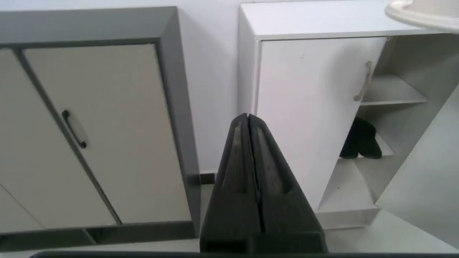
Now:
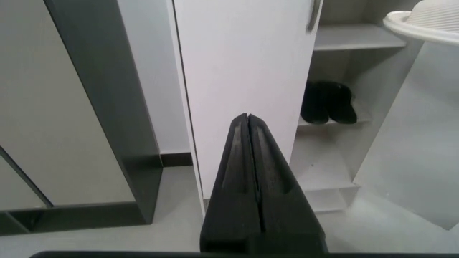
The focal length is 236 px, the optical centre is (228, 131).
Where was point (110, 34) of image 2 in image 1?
[182, 86]
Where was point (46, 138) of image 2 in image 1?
[132, 173]
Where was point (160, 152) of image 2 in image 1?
[200, 172]
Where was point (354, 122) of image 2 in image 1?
[379, 156]
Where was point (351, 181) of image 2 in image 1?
[374, 204]
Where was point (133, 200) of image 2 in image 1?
[189, 219]
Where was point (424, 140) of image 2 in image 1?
[441, 177]
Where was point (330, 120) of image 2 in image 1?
[359, 155]
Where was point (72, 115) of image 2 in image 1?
[158, 156]
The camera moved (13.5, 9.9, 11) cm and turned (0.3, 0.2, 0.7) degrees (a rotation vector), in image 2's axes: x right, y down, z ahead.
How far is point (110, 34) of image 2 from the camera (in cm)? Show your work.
In image 1: (182, 86)
Lens distortion: small
Corrected for the turn = (182, 86) rotated by (-0.3, -0.2, -0.7) degrees = (181, 88)
Shift in x = 181 - 110 = 71 px
Pixels from centre = 181 - 228 = -47 px
Depth = (focal length * move right - pixels from centre * move ahead) / shift = (236 * 13.5 - (-47) * 11) / 71 = (3186 - (-517)) / 71 = 3703 / 71 = 52.2 cm
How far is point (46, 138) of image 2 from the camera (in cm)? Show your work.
In image 1: (132, 173)
Lens distortion: small
Corrected for the turn = (132, 173) rotated by (-0.3, -0.2, -0.7) degrees = (131, 176)
Shift in x = 131 - 46 = 85 px
Pixels from centre = 131 - 228 = -97 px
Depth = (focal length * move right - pixels from centre * move ahead) / shift = (236 * 13.5 - (-97) * 11) / 85 = (3186 - (-1067)) / 85 = 4253 / 85 = 50.0 cm
